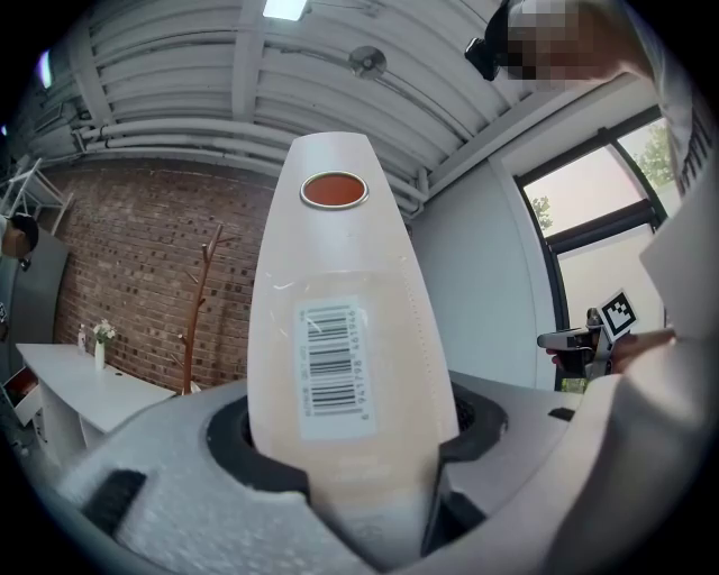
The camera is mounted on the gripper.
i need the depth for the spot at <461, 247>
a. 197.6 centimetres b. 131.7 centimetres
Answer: b
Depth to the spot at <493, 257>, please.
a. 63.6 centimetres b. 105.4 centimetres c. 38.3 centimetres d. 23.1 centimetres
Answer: b
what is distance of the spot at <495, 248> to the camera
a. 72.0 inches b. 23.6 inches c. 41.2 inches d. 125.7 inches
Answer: c
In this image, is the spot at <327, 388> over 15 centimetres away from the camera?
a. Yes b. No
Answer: b
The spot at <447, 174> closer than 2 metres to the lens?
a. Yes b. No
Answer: a
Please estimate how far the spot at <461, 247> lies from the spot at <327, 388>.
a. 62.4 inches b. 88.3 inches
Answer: a
